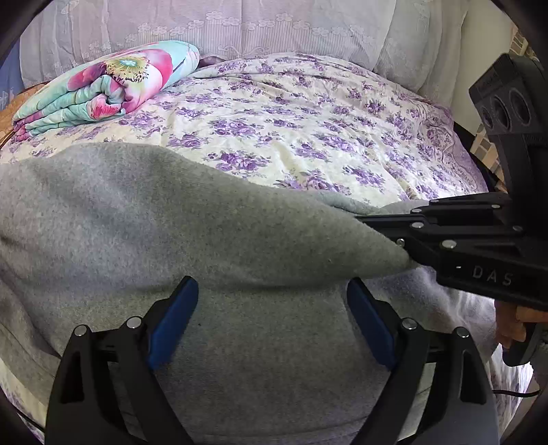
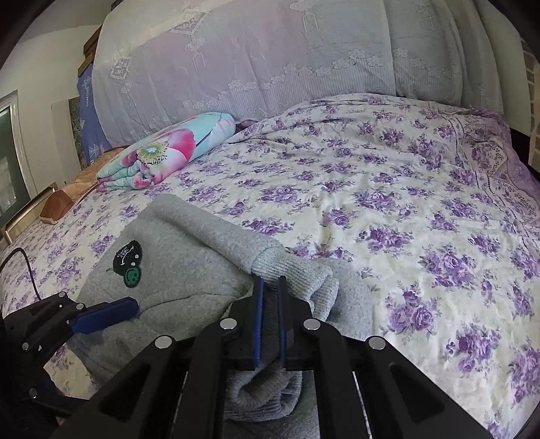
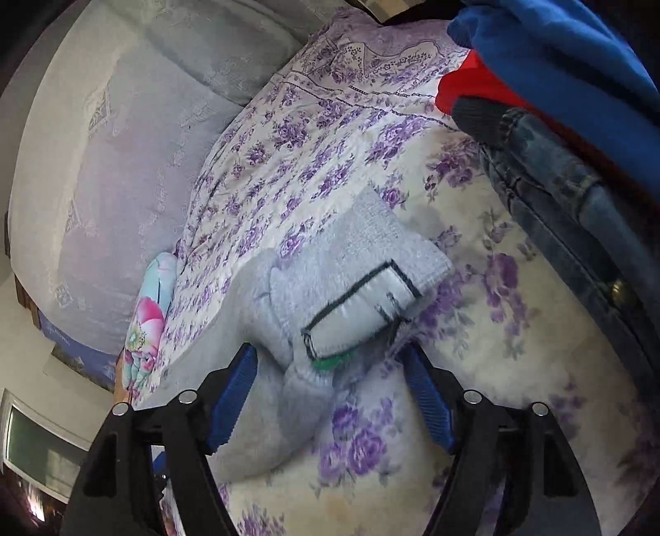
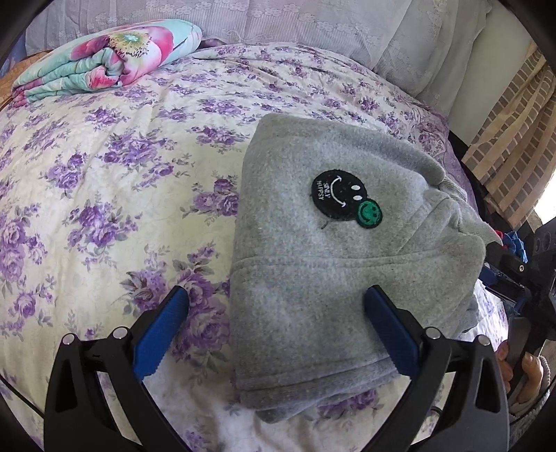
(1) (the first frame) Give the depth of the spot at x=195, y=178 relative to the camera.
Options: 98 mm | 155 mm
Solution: 98 mm
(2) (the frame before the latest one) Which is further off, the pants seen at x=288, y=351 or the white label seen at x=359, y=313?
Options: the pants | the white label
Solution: the pants
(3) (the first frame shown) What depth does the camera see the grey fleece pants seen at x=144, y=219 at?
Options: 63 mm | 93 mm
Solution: 93 mm
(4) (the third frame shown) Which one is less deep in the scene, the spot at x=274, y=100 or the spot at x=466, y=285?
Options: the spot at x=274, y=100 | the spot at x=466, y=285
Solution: the spot at x=466, y=285
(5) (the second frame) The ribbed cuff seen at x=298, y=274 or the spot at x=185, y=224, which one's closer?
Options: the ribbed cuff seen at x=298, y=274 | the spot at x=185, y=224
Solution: the ribbed cuff seen at x=298, y=274
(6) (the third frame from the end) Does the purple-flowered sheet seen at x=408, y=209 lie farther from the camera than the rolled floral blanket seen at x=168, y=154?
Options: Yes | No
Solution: No
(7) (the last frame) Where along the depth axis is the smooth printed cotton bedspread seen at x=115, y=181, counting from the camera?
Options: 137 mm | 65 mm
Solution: 137 mm
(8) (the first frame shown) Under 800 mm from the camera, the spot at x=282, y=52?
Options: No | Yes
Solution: Yes
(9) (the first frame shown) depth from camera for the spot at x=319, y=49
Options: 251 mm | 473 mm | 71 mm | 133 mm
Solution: 473 mm
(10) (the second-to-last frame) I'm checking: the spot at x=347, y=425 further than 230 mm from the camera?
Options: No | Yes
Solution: No
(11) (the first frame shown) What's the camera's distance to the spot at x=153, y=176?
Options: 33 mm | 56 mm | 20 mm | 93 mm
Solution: 93 mm
